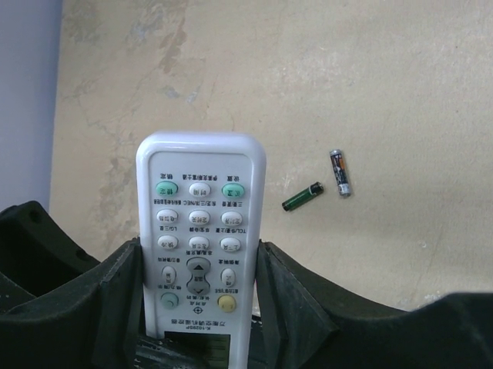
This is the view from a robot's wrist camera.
Input: If the arms must not cross, with one working from the image's left and the other from its right, which object goes to the right arm, the green battery located at (302,197) or the remote control?
Output: The green battery
Input: Which direction, left or right, would the remote control need to go to end up on the other side of the green battery located at (302,197) as seen by the camera?
Output: Right
